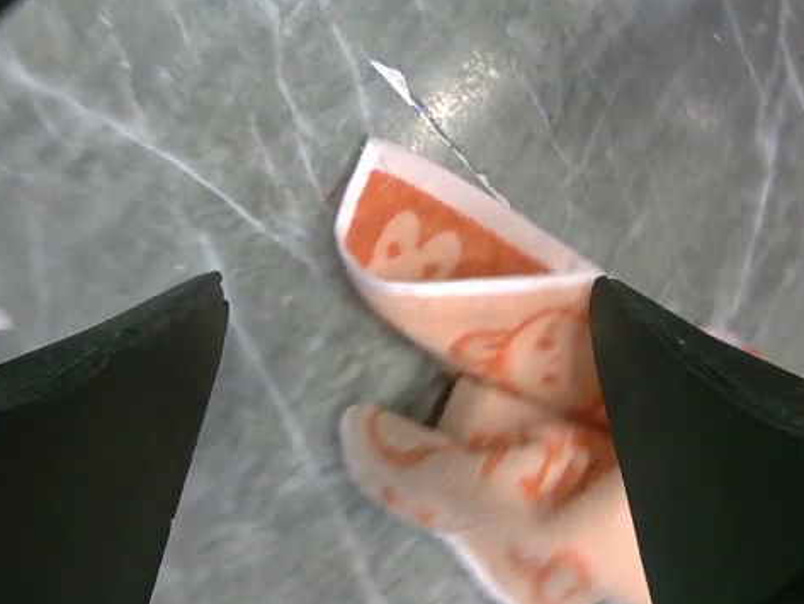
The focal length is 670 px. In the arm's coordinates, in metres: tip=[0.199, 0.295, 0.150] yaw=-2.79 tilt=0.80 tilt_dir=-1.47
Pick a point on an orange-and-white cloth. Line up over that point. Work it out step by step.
Orange-and-white cloth: at (514, 478)
Going straight down, the gripper lands at: (342, 226)
Gap right in the image ≈ 0.047 m
Gap up in the image ≈ -0.077 m
Image right, in the arm's axes = (cos(yaw), sin(yaw)) = (cos(-2.79), sin(-2.79)) = (-0.939, -0.344)
Image up, in the arm's axes = (-sin(yaw), cos(yaw)) = (0.344, -0.939)
Move = gap right × image right + gap up × image up = 0.047 × (-0.939, -0.344) + (-0.077) × (0.344, -0.939) = (-0.071, 0.056) m
New position = tip + move = (0.199, 0.295) + (-0.071, 0.056) = (0.128, 0.351) m
Distance to move = √((-0.071)² + 0.056²) = 0.090 m
Lined up already (within 0.02 m)? 0.090 ≥ 0.02, so no
